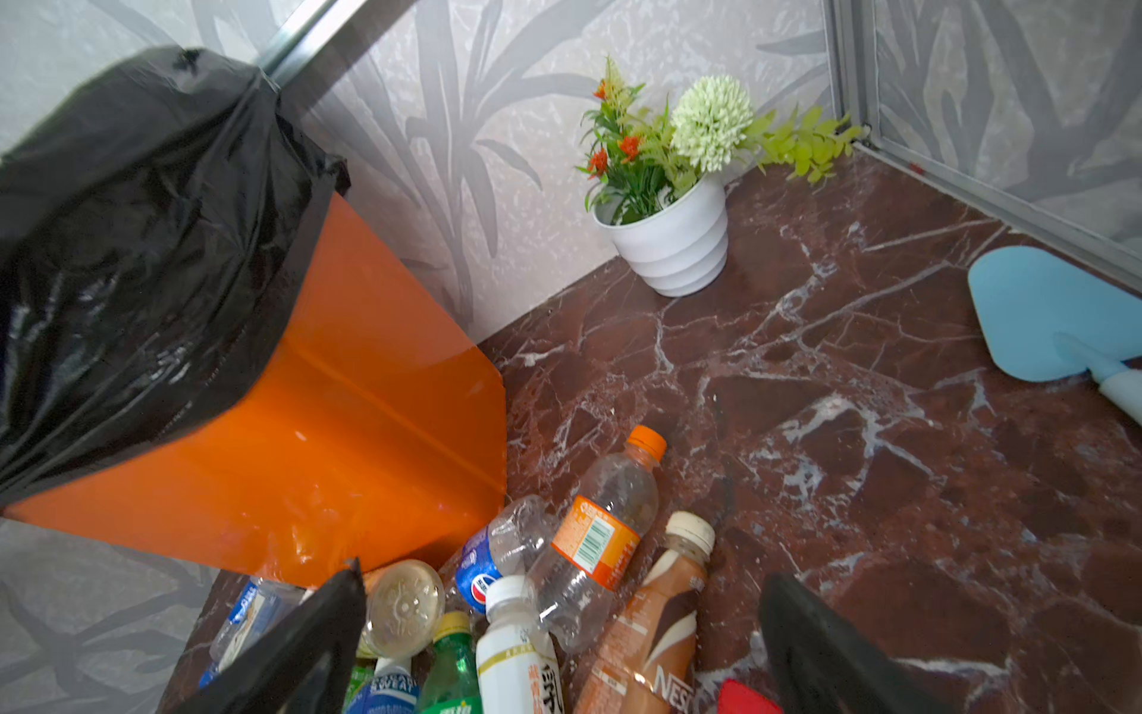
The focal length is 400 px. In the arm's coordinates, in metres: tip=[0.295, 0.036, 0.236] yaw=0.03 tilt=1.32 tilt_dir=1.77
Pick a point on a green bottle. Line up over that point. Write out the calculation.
Green bottle: pixel (449, 692)
Spot straight below the gripper: (754, 702)
Offset right in the image ≈ -0.202 m
Offset up in the image ≈ 0.019 m
Image right, in the arm's axes = (cos(yaw), sin(yaw)) = (cos(0.03), sin(0.03)) = (1.000, 0.030)
Image up, in the arm's axes = (-sin(yaw), cos(yaw)) = (-0.030, 1.000)
Move = offset right * image right + offset up * image up = -0.202 * (1.000, 0.030) + 0.019 * (-0.030, 1.000) = (-0.203, 0.013) m
New position = tip + move = (0.295, 0.036) + (-0.203, 0.013) = (0.092, 0.049) m
Distance to move = sqrt((-0.203)^2 + 0.013^2) = 0.203 m
Lined up to begin with (within 0.02 m)? 0.203 >= 0.02, so no
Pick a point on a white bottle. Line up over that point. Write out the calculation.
White bottle: pixel (517, 665)
Spot straight below the gripper: (754, 702)
Offset right in the image ≈ -0.140 m
Offset up in the image ≈ 0.027 m
Image right, in the arm's axes = (cos(yaw), sin(yaw)) = (cos(0.03), sin(0.03)) = (1.000, 0.030)
Image up, in the arm's axes = (-sin(yaw), cos(yaw)) = (-0.030, 1.000)
Move = offset right * image right + offset up * image up = -0.140 * (1.000, 0.030) + 0.027 * (-0.030, 1.000) = (-0.141, 0.023) m
New position = tip + move = (0.295, 0.036) + (-0.141, 0.023) = (0.154, 0.059) m
Distance to move = sqrt((-0.141)^2 + 0.023^2) = 0.143 m
Lined up to begin with (within 0.02 m)? 0.143 >= 0.02, so no
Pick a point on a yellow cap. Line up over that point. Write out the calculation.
Yellow cap: pixel (454, 623)
Spot straight below the gripper: (754, 702)
Offset right in the image ≈ -0.217 m
Offset up in the image ≈ 0.065 m
Image right, in the arm's axes = (cos(yaw), sin(yaw)) = (cos(0.03), sin(0.03)) = (1.000, 0.030)
Image up, in the arm's axes = (-sin(yaw), cos(yaw)) = (-0.030, 1.000)
Move = offset right * image right + offset up * image up = -0.217 * (1.000, 0.030) + 0.065 * (-0.030, 1.000) = (-0.219, 0.058) m
New position = tip + move = (0.295, 0.036) + (-0.219, 0.058) = (0.076, 0.094) m
Distance to move = sqrt((-0.219)^2 + 0.058^2) = 0.227 m
Lined up to begin with (within 0.02 m)? 0.227 >= 0.02, so no
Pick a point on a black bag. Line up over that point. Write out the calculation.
Black bag: pixel (168, 191)
Spot straight below the gripper: (754, 702)
Offset right in the image ≈ -0.179 m
Offset up in the image ≈ 0.196 m
Image right, in the arm's axes = (cos(yaw), sin(yaw)) = (cos(0.03), sin(0.03)) = (1.000, 0.030)
Image up, in the arm's axes = (-sin(yaw), cos(yaw)) = (-0.030, 1.000)
Move = offset right * image right + offset up * image up = -0.179 * (1.000, 0.030) + 0.196 * (-0.030, 1.000) = (-0.185, 0.191) m
New position = tip + move = (0.295, 0.036) + (-0.185, 0.191) = (0.110, 0.227) m
Distance to move = sqrt((-0.185)^2 + 0.191^2) = 0.266 m
Lined up to begin with (within 0.02 m)? 0.266 >= 0.02, so no
